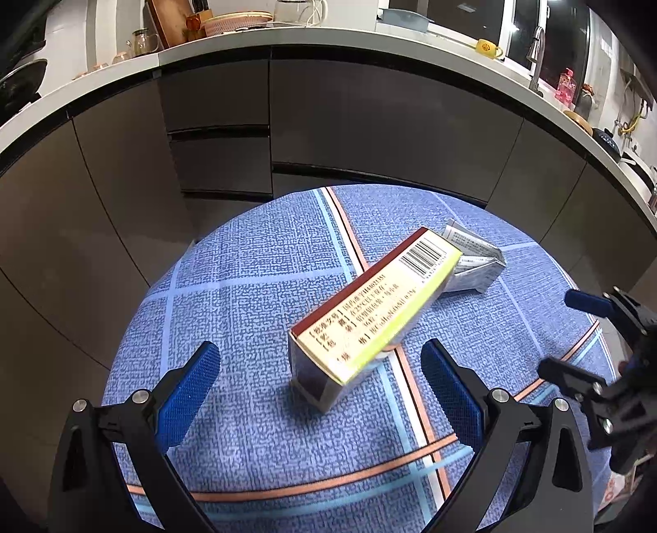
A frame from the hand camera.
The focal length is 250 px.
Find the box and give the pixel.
column 370, row 324
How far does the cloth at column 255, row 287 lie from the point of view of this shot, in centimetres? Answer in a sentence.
The depth of the cloth at column 255, row 287 is 19.1 cm.
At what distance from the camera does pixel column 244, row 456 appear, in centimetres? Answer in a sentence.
Seen from the camera, pixel column 244, row 456 lies at a depth of 11.4 cm.
